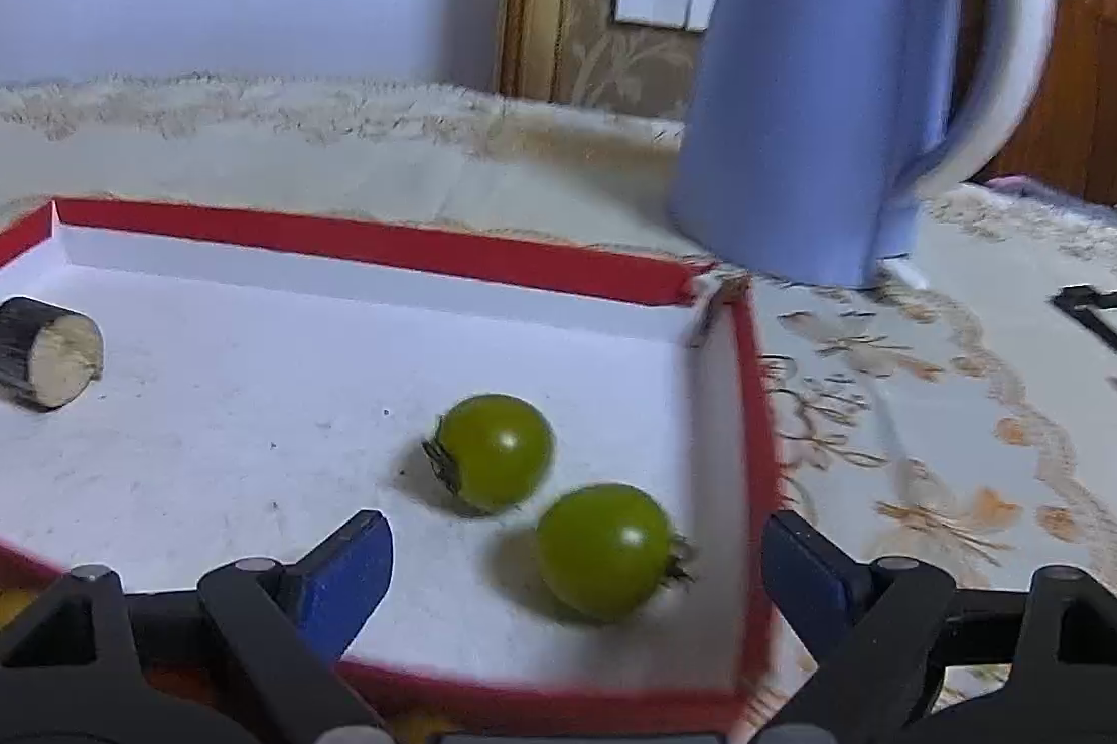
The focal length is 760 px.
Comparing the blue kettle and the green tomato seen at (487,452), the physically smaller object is the green tomato.
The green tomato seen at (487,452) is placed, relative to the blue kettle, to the left in this shot.
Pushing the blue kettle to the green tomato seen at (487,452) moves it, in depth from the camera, closer
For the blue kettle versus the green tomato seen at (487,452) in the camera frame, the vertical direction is up.
